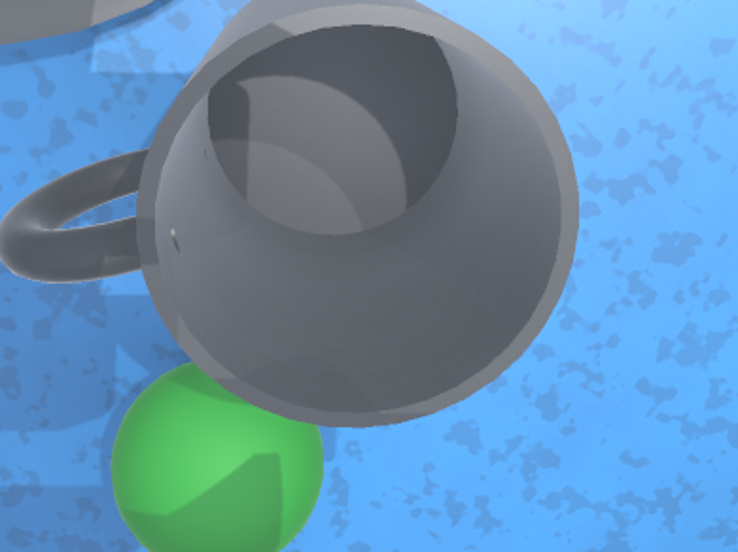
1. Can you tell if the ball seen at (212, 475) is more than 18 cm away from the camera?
Yes
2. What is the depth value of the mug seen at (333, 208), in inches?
About 10.0 in
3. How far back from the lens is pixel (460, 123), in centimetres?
About 24.2 cm
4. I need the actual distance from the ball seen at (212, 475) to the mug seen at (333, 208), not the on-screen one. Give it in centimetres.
About 7.8 cm
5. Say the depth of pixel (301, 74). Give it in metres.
About 0.239 m
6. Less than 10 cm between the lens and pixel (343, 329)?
No
